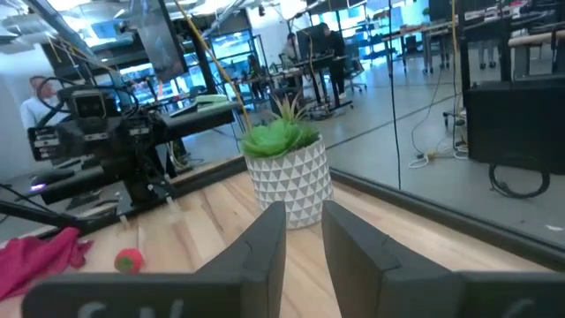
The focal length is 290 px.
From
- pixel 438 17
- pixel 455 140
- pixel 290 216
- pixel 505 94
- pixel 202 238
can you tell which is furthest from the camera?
pixel 438 17

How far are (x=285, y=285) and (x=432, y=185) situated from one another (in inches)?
80.82

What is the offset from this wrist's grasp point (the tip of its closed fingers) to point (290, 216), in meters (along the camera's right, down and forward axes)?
(0.006, 0.069, 0.335)

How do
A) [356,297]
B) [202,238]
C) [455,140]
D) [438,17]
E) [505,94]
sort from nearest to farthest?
[356,297], [202,238], [505,94], [455,140], [438,17]

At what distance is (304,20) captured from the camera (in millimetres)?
4538

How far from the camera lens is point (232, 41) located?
4912 millimetres

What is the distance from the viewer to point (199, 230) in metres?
0.527

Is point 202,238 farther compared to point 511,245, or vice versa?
point 202,238

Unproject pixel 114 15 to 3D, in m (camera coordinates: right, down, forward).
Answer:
(-2.460, -2.152, 4.206)

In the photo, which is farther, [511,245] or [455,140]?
[455,140]

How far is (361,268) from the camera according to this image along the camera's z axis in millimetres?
70

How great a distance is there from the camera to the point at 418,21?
3.961 meters

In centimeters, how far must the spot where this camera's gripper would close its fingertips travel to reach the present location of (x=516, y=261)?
31.6

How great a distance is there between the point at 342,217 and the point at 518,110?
2.352 meters

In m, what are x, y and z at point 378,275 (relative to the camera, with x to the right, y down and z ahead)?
(0.021, 0.025, 0.061)

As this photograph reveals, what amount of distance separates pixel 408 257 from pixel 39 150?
584 mm

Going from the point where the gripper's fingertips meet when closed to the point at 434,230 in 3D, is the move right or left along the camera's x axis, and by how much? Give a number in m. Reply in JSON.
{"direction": "right", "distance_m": 0.192}

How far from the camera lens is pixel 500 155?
2016mm

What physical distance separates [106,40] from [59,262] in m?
4.758

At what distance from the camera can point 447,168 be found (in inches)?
88.94

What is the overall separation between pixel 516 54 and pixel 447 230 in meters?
2.734

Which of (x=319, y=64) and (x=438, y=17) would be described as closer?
(x=438, y=17)

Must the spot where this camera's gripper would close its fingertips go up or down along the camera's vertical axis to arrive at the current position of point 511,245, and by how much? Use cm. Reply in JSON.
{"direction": "down", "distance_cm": 7.3}

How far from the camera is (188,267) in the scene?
1.411ft

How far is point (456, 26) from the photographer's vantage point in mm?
2191

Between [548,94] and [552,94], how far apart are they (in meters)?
0.015

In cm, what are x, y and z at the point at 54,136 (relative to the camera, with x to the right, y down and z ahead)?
(-37.1, -4.0, 46.5)
